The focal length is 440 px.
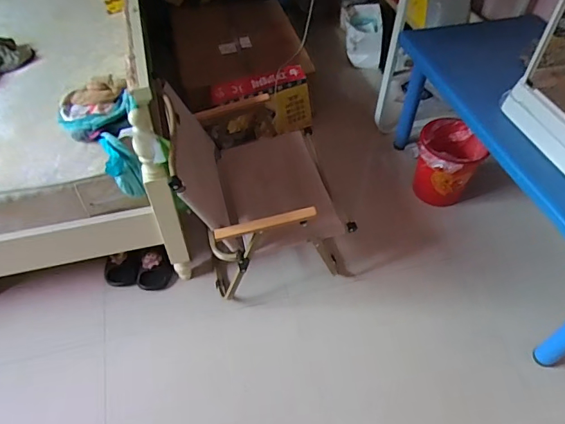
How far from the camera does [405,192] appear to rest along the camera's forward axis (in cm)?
188.8

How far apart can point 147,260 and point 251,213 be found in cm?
37.6

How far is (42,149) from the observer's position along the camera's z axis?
3.779 feet

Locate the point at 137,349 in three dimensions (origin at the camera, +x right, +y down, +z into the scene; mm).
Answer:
(-451, 429, 1372)

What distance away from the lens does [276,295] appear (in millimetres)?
1501

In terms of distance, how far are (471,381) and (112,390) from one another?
1.089m

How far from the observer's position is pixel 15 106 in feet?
3.986

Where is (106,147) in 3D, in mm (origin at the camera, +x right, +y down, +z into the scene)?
(-450, -166, 1125)

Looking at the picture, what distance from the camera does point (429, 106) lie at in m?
1.926

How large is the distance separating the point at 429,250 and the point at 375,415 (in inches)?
24.42

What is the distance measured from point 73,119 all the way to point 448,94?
1100mm

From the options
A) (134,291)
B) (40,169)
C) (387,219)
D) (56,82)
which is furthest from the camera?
(387,219)

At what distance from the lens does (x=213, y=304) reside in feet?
4.889

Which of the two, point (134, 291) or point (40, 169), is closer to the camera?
point (40, 169)

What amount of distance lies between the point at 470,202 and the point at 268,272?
2.766 ft

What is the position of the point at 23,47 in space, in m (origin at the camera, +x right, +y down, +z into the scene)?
(-0.787, -0.500, 1.337)

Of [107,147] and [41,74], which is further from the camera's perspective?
[41,74]

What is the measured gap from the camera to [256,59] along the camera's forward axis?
1929mm

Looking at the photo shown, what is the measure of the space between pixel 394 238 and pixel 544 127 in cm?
71.7

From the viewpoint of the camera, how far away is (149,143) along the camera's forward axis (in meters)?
0.988

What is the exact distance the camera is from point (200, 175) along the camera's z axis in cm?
125.0

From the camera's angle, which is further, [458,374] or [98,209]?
[458,374]

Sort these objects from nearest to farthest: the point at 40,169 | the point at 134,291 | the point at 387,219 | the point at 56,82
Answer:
the point at 40,169, the point at 56,82, the point at 134,291, the point at 387,219
